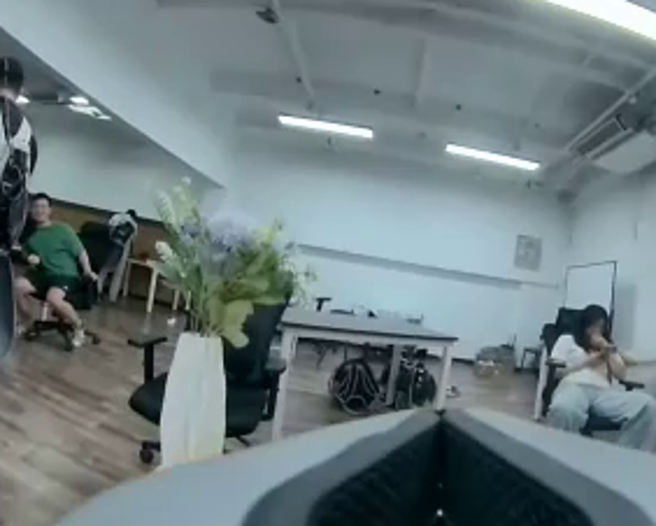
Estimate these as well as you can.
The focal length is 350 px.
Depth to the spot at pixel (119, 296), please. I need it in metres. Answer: About 5.581m from the camera.
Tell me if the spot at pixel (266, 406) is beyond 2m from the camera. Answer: nope
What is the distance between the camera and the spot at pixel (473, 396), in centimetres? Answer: Roughly 321.1cm from the viewpoint.
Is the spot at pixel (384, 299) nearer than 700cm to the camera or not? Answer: yep
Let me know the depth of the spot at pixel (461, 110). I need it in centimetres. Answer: Estimated at 389.7cm.
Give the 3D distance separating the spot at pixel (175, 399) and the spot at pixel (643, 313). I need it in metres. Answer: Around 4.183m, point to point.
